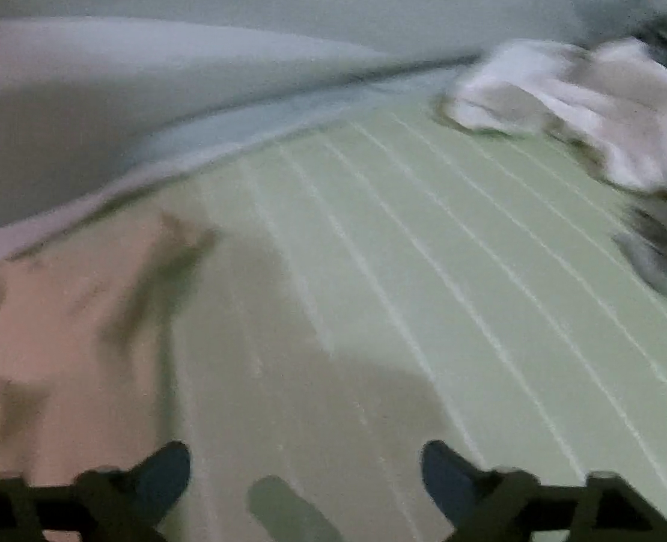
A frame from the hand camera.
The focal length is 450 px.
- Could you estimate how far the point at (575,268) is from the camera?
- About 0.232 m
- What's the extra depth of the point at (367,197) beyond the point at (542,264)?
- About 0.066 m
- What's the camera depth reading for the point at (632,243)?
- About 0.236 m
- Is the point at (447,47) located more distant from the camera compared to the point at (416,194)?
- Yes
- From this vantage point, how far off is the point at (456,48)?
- About 0.409 m
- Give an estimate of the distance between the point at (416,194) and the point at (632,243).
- About 0.148 m
